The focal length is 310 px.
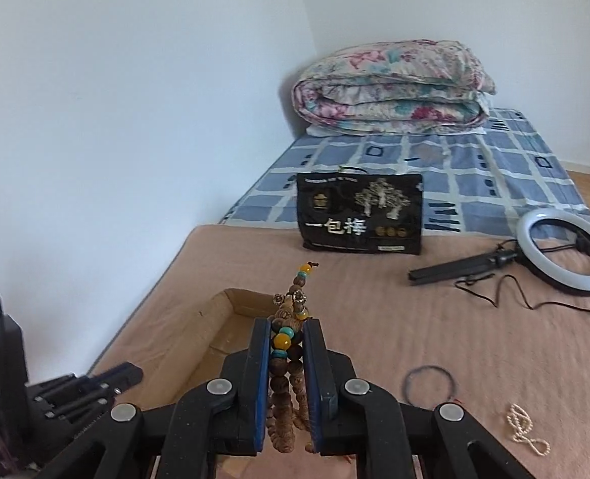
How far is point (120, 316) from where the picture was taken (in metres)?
0.565

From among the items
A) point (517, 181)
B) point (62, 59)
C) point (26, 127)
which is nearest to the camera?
point (26, 127)

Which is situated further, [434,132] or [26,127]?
[434,132]

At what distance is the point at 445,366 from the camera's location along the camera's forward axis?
37.0 centimetres

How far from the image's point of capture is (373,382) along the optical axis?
1.248 ft

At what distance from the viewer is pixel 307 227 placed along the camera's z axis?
0.595 metres

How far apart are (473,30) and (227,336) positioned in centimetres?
156.2

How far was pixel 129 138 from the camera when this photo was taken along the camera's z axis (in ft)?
1.809

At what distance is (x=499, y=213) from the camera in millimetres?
603

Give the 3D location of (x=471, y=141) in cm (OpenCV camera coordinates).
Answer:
(61.1, -33.9, 91.3)

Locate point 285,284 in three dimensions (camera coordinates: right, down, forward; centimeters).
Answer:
(-1.7, 8.2, 56.9)

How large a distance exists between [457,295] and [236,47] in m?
0.895

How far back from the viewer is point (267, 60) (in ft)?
3.261

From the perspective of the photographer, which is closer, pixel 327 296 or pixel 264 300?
pixel 264 300

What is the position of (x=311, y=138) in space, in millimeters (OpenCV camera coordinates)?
(67, -407, 1205)

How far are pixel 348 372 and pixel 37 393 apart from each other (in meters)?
0.289

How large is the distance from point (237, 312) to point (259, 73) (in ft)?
2.673

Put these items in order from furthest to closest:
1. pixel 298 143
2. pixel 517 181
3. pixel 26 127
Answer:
pixel 298 143 > pixel 517 181 > pixel 26 127

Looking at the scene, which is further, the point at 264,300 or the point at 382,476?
the point at 264,300

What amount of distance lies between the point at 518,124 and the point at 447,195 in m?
0.733

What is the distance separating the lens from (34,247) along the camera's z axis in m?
0.386

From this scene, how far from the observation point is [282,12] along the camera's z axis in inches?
40.99

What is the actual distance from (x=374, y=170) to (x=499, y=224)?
395mm
